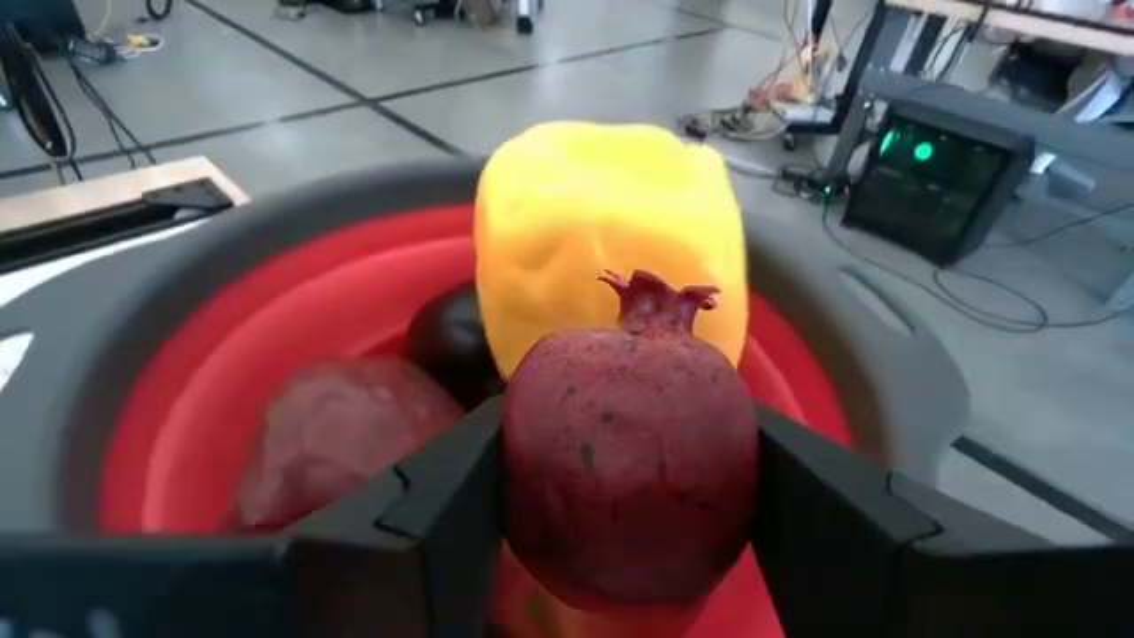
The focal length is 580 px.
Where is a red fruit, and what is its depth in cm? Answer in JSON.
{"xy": [628, 404], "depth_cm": 8.7}
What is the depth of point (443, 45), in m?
3.72
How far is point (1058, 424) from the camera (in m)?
1.60
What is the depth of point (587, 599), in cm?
8.7
